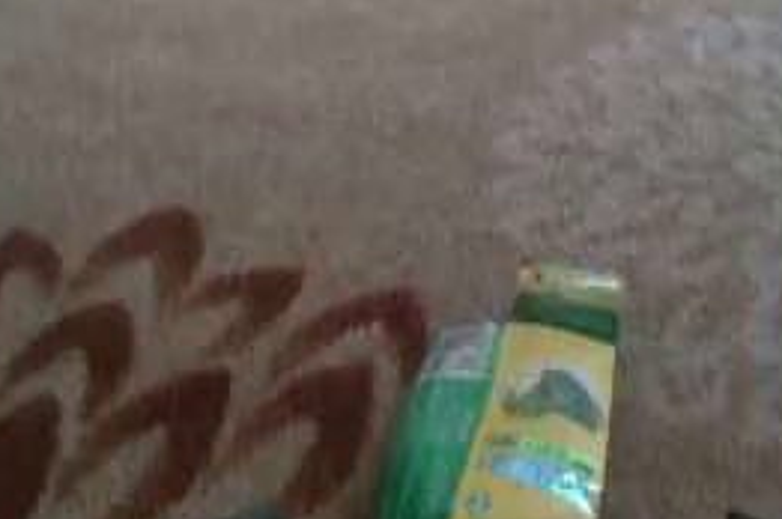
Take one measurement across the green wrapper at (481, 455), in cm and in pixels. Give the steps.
Physical size ≈ 6.8 cm
Edges: (393, 443), (606, 473)
Apparent size = sqrt((606 - 393)^2 + (473 - 443)^2) = 215 px
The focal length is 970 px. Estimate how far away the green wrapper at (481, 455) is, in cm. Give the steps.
Depth = focal length * physical size / apparent size = 970 * 6.8 / 215 = 30.7 cm
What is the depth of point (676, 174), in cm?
46.3
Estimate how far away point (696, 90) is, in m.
0.52
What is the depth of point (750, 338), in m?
0.38
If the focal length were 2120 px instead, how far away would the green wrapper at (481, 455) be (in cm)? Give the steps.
Depth = focal length * physical size / apparent size = 2120 * 6.8 / 215 = 67.1 cm
